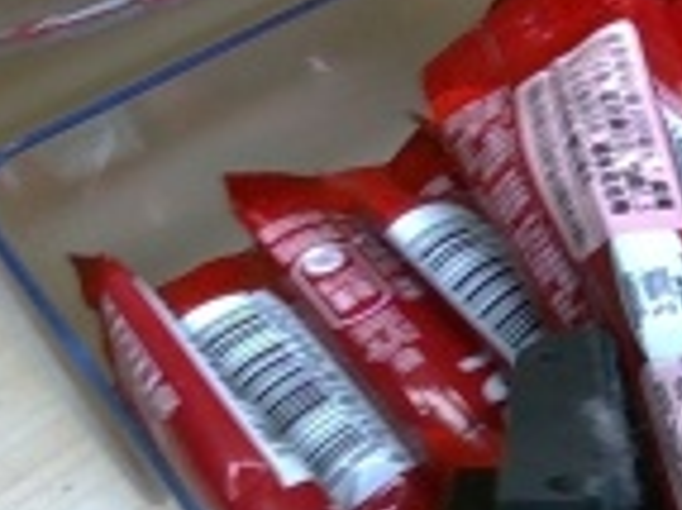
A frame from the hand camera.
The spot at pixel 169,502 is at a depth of 183 millimeters.
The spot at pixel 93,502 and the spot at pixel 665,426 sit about 123 millimeters from each other.
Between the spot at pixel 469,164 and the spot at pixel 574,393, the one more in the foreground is the spot at pixel 574,393.
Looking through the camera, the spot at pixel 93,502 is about 186 millimeters away.
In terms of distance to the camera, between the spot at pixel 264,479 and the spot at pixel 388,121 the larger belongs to the spot at pixel 388,121.
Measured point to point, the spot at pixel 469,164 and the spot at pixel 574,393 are 44 millimeters apart.
